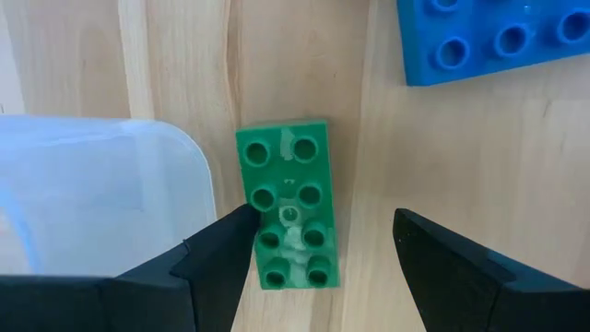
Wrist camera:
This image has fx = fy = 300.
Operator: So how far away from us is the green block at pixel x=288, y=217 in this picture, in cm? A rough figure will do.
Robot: 11
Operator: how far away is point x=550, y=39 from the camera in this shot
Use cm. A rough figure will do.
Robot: 9
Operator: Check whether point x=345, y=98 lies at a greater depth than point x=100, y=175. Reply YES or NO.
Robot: NO
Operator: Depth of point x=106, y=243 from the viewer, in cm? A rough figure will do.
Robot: 15
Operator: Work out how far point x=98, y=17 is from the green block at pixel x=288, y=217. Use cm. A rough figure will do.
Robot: 11
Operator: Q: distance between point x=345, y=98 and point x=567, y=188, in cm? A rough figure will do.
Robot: 9
